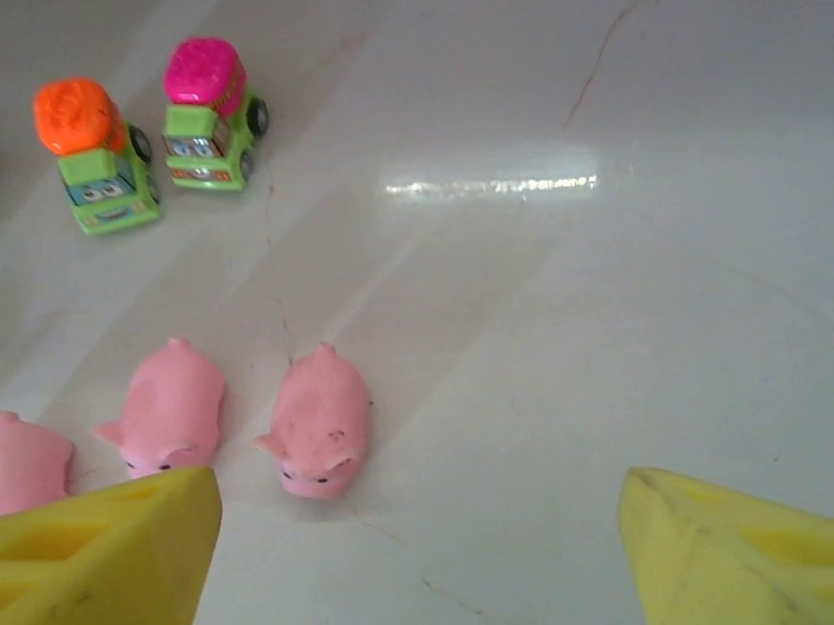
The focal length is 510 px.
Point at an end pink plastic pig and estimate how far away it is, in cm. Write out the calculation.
Pixel: (317, 423)
Edges: (292, 492), (349, 364)
Size in the image = sqrt((349 - 292)**2 + (492 - 364)**2) = 140 px
Real size ~ 4.4 cm
Depth = focal length * real size / size in the image = 510 * 4.4 / 140 = 16.0 cm
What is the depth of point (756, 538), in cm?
6.9
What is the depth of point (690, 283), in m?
0.189
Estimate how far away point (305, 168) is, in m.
0.210
